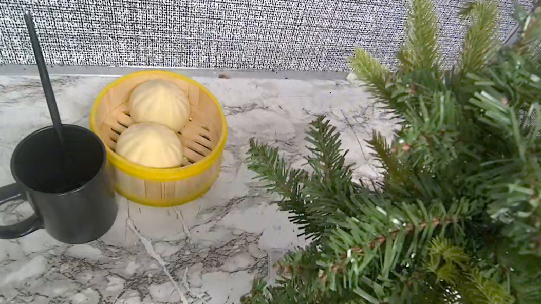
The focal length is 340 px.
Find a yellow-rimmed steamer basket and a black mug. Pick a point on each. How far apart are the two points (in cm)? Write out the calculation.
Yellow-rimmed steamer basket: pixel (151, 186), depth ≈ 39.6 cm
Black mug: pixel (76, 207), depth ≈ 33.0 cm
Gap across the image ≈ 5.6 cm
Depth gap = 39.6 − 33.0 = 6.6 cm
Straight-line distance = √(gap across the image² + depth gap²) = √(5.6² + 6.6²) = 8.7 cm
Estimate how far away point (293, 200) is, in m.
0.272
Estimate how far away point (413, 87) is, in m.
0.202
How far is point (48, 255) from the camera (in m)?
0.370
